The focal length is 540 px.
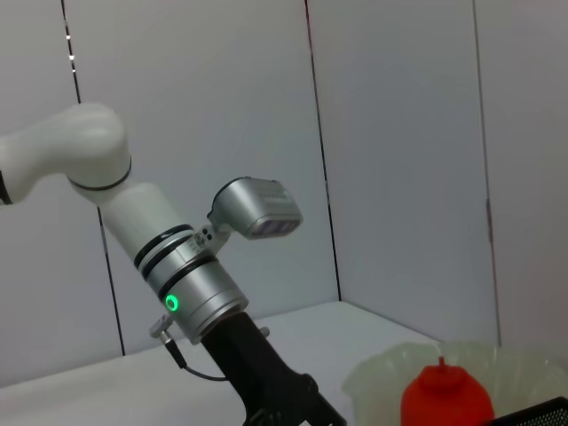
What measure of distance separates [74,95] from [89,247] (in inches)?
9.21

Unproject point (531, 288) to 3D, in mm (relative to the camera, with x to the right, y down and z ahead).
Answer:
(269, 83, 606)

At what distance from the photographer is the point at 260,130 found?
37.19 inches

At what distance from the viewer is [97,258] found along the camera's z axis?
0.855m

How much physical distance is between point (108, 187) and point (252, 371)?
216 mm

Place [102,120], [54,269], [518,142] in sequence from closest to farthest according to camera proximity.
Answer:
1. [102,120]
2. [518,142]
3. [54,269]

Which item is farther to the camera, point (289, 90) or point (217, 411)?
point (289, 90)

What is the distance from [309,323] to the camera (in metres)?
0.920

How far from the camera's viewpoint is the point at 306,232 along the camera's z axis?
3.277ft

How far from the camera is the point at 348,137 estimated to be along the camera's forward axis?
91.1 cm

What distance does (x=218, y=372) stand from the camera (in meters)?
0.761

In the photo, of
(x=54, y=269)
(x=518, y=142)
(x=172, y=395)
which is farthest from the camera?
(x=54, y=269)

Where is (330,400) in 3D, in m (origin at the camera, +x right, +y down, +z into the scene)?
(0.048, 0.220, 0.637)

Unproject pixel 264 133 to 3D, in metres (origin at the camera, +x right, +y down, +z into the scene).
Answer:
(-0.046, -0.143, 0.948)

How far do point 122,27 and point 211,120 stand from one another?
0.196 metres

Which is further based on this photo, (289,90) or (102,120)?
(289,90)

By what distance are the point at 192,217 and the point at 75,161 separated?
1.449 feet

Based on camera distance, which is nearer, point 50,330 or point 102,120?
point 102,120

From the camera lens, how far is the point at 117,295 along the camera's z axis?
2.873 ft

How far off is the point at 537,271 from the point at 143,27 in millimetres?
670

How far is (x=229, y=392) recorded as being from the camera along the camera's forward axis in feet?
2.272

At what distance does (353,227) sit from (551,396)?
1.558 feet

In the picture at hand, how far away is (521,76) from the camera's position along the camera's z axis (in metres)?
0.570
